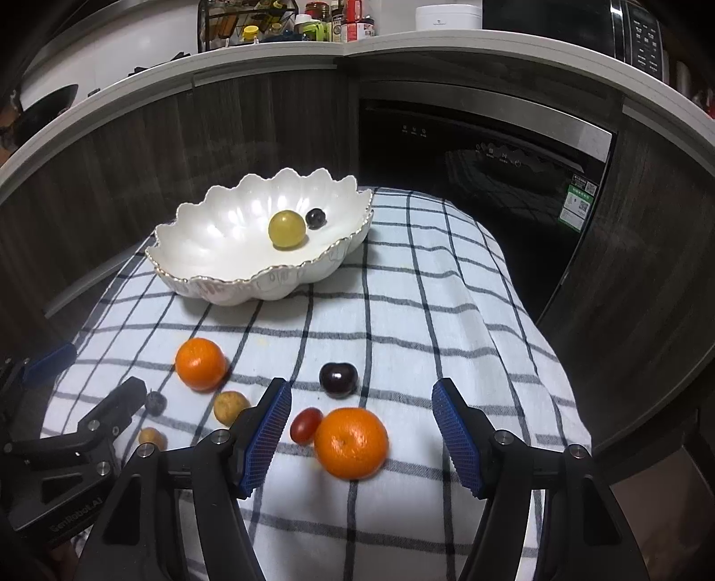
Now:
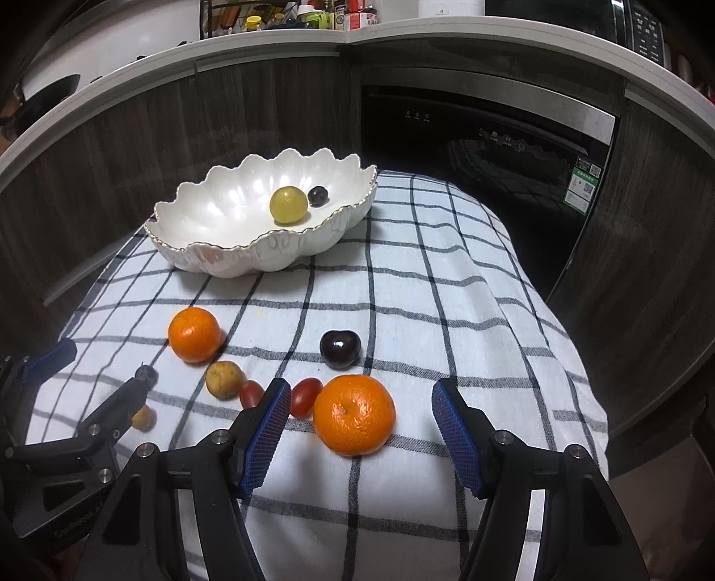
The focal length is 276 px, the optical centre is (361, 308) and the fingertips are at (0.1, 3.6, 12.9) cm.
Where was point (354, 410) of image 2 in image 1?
[351, 441]
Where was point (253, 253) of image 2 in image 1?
[254, 285]
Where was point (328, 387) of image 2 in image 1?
[328, 419]
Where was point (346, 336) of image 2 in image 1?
[343, 368]
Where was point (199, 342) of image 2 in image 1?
[206, 372]
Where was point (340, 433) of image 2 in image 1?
[338, 460]
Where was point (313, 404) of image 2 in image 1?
[313, 433]
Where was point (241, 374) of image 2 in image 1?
[246, 403]
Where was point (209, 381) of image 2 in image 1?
[217, 411]
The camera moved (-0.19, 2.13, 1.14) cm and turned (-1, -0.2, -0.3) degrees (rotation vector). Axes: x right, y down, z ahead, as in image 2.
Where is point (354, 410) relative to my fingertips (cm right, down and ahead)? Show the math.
Same point in image 1: (351, 441)
Lens distortion: too large to triangulate
Estimated depth ≈ 13.6 cm
Right of the camera ≈ -0.3 cm
Down from the camera ≈ 5.3 cm
Offset = (right, down, depth) − fingertips = (-0.3, 5.3, 13.6) − (0.1, 3.6, 12.9) = (-0.4, 1.7, 0.7) cm
Between the fingers? maybe
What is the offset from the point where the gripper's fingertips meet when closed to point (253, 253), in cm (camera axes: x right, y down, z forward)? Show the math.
Same point in image 1: (254, 285)
Lens distortion: too large to triangulate
Estimated depth ≈ 20.4 cm
Right of the camera ≈ -8.5 cm
Down from the camera ≈ -4.4 cm
Offset = (right, down, depth) − fingertips = (-8.5, -4.4, 20.4) − (0.1, 3.6, 12.9) = (-8.6, -8.0, 7.5) cm
Between the fingers? no
